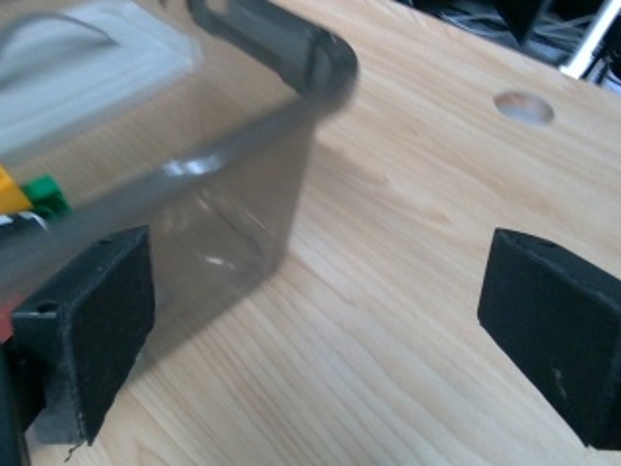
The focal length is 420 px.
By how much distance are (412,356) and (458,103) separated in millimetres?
246

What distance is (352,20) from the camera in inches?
18.25

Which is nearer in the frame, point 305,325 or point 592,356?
point 592,356

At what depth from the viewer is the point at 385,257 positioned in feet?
0.872

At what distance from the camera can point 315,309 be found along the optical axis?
23.8cm

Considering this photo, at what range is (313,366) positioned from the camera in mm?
218

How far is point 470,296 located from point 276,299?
113 millimetres

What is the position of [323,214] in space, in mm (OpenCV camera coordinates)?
(8, -12, 283)

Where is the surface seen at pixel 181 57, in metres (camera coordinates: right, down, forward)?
(-0.122, -0.167, 0.390)

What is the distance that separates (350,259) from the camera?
0.861 feet

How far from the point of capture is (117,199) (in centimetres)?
9.9

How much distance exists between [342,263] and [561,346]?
0.611 feet

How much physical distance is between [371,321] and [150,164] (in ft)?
0.624

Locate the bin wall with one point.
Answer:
(235, 204)

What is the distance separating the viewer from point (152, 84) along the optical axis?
0.358m

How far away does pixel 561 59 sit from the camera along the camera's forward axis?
5.399ft

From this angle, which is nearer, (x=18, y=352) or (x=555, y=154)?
(x=18, y=352)

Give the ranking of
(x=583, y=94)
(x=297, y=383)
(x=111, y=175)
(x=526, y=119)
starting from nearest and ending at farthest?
(x=297, y=383), (x=111, y=175), (x=526, y=119), (x=583, y=94)
